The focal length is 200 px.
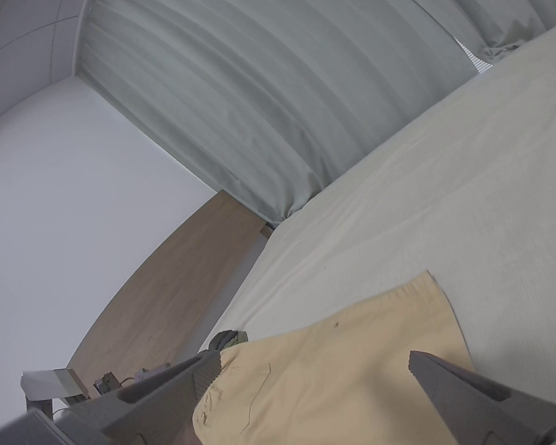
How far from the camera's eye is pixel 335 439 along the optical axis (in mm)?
113

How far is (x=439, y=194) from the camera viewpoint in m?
0.259

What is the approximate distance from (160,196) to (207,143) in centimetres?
44.0

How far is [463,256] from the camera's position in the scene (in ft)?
0.514

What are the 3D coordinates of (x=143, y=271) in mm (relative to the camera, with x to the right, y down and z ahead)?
(-693, 224, 936)

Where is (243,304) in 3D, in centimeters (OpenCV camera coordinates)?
(-13.9, 30.7, 73.8)

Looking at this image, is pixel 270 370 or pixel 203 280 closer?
pixel 270 370

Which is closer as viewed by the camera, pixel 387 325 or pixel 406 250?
pixel 387 325

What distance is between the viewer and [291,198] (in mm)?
1279

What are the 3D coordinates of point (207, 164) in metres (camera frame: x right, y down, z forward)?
(-0.476, -0.390, 1.356)

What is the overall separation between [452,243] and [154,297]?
1129mm

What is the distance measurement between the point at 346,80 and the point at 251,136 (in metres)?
0.588

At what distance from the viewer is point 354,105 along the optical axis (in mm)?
822

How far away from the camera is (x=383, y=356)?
158 millimetres

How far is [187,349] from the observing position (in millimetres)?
831

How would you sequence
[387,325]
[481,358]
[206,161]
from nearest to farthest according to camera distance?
[481,358] → [387,325] → [206,161]

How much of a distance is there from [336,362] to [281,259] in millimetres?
568

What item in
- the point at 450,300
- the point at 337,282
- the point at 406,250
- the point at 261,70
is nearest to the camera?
the point at 450,300

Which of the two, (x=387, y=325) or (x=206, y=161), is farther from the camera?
(x=206, y=161)

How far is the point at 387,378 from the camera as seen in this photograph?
0.444 feet

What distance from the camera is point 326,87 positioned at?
823 millimetres

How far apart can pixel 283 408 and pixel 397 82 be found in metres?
1.069

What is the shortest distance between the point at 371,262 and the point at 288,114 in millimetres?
961
